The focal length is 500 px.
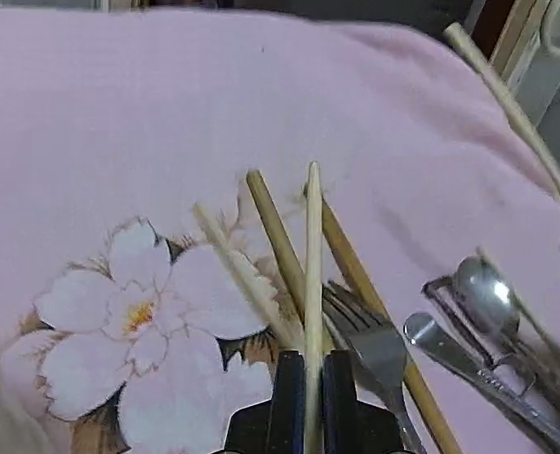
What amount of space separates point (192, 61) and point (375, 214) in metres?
0.174

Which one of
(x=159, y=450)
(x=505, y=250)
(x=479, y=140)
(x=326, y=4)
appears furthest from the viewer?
(x=326, y=4)

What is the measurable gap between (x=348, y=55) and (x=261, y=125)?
12.3 cm

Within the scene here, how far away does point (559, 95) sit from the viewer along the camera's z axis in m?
0.881

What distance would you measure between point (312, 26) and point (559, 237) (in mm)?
259

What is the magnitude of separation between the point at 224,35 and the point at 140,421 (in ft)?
1.006

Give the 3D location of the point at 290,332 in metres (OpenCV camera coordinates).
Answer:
(0.004, 0.043, 0.202)

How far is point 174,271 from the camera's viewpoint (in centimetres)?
21.0

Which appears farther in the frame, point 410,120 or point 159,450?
point 410,120

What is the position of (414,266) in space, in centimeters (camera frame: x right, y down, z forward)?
(6.8, 2.0, 24.6)

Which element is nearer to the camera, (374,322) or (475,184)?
(374,322)

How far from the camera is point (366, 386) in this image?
189mm

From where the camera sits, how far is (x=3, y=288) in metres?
0.184

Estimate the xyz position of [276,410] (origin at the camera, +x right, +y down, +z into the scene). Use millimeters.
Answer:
(-1, 36, 95)

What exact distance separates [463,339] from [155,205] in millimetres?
158

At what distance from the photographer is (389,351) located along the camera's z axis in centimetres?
19.6

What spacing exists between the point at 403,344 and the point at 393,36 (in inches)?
11.65

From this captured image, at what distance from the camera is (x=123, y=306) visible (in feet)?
0.629

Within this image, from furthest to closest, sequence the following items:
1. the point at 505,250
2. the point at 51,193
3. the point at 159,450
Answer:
the point at 505,250
the point at 51,193
the point at 159,450

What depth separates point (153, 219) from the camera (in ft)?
0.751

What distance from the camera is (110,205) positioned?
22.9 centimetres

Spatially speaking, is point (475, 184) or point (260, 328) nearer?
point (260, 328)

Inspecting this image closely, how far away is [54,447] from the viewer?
14.5 centimetres
